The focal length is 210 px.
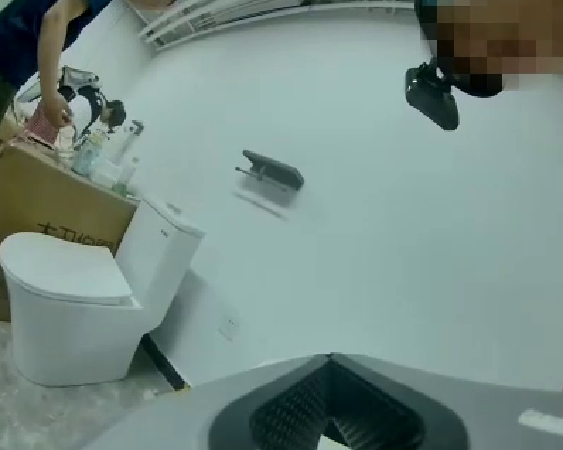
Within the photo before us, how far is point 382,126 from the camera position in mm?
833

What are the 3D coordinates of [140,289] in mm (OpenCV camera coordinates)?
(-527, 221, 723)

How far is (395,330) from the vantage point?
55.1cm

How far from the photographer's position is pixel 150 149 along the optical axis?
65.34 inches

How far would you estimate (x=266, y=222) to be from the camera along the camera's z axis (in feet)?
2.94

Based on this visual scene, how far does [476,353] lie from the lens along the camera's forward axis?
1.340 ft

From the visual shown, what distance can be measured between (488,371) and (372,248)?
570mm

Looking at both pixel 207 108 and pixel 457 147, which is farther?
pixel 207 108

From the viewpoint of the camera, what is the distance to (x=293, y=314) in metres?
0.71

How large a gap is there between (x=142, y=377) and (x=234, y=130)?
134.7cm

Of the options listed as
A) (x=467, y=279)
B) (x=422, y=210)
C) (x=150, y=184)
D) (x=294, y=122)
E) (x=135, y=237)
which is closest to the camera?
(x=467, y=279)

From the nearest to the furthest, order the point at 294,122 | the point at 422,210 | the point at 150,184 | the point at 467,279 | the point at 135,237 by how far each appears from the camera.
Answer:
the point at 467,279
the point at 422,210
the point at 135,237
the point at 294,122
the point at 150,184

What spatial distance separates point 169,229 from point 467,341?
41.93 inches

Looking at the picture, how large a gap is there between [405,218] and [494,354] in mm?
550

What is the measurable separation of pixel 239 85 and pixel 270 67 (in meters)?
0.25

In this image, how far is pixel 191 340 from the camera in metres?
0.86

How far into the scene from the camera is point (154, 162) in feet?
5.03

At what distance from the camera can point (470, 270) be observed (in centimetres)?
50.5

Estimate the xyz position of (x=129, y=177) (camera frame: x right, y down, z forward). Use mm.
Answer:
(-805, -260, 1053)

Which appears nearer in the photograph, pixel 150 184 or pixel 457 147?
pixel 457 147

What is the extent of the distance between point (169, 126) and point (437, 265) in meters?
2.03

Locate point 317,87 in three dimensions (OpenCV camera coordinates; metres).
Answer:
(0.172, -0.772, 1.089)
